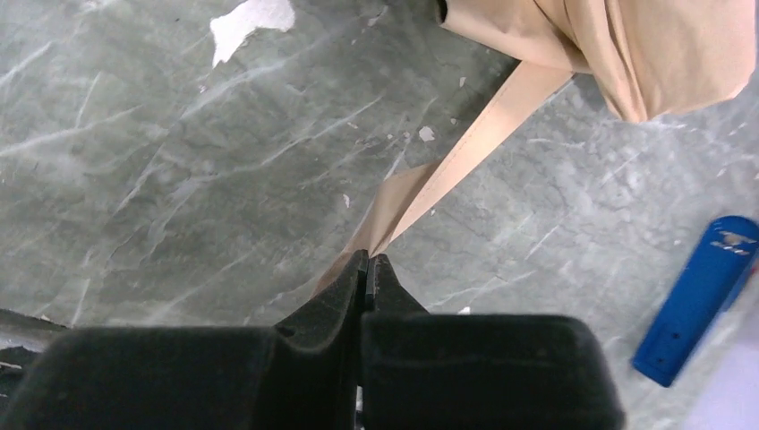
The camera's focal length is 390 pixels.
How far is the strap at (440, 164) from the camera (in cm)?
18.8
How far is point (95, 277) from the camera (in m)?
0.13
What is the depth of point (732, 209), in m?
0.34
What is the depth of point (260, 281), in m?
0.16
